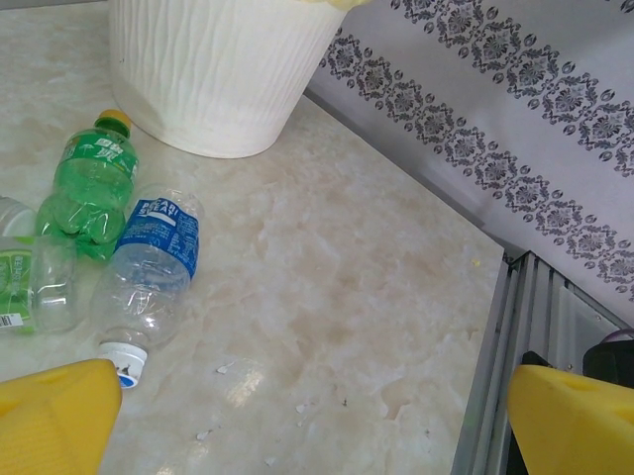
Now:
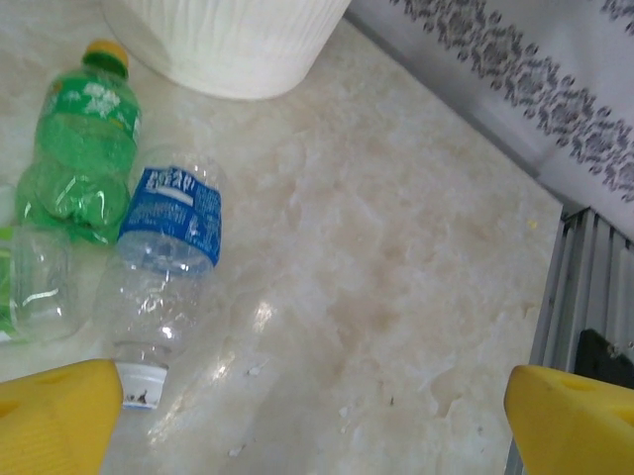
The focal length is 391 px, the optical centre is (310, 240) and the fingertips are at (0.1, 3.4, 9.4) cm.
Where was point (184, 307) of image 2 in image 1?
[164, 301]
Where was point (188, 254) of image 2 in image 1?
[170, 262]
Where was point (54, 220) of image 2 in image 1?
[66, 235]
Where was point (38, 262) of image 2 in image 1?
[51, 263]
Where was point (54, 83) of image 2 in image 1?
[73, 138]
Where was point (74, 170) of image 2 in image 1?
[84, 199]
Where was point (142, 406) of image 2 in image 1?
[125, 377]
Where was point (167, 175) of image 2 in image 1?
[156, 204]
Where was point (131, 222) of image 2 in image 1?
[125, 237]
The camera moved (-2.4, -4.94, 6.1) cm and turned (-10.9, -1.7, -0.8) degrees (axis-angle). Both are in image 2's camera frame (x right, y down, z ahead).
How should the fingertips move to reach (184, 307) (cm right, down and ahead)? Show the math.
Same point in image 1: (164, 301)
Lens distortion: small
With the camera's turn undone = (164, 301) rotated by (10.9, 1.7, 0.8) degrees = (178, 224)
Disparity in y = 224 - 307 = -83 px
Pixels from centre = 224 - 240 = -16 px
Depth = (focal length * move down - pixels from centre * move ahead) / disparity = (391 * (-4.94) - (-16) * 6.1) / (-83) = (-1931.54 - (-97.6)) / (-83) = -1833.94 / (-83) = 22.1 cm
Right of the camera = (x - centre x) * depth / focal length = (184 - 310) * 22.1 / 391 = -7.1 cm
Down from the camera = (y - centre y) * depth / focal length = (307 - 240) * 22.1 / 391 = 3.8 cm
From the fingertips = (right, down, depth) - fingertips = (-7.1, 3.8, 22.1) - (0.1, 3.4, 9.4) = (-7.2, 0.4, 12.7) cm
If I closed now, would that point be between the fingertips? no
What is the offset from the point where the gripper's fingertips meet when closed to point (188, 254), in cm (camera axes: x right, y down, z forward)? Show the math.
Same point in image 1: (170, 262)
Lens distortion: small
With the camera's turn undone = (170, 262) rotated by (10.9, 1.7, 0.8) degrees = (182, 186)
Disparity in y = 186 - 254 = -68 px
Pixels from centre = 186 - 240 = -54 px
Depth = (focal length * move down - pixels from centre * move ahead) / disparity = (391 * (-4.94) - (-54) * 6.1) / (-68) = (-1931.54 - (-329.4)) / (-68) = -1602.14 / (-68) = 23.6 cm
Right of the camera = (x - centre x) * depth / focal length = (188 - 310) * 23.6 / 391 = -7.4 cm
Down from the camera = (y - centre y) * depth / focal length = (254 - 240) * 23.6 / 391 = 0.8 cm
From the fingertips = (right, down, depth) - fingertips = (-7.4, 0.8, 23.6) - (0.1, 3.4, 9.4) = (-7.5, -2.6, 14.2) cm
If I closed now, would that point be between the fingertips? no
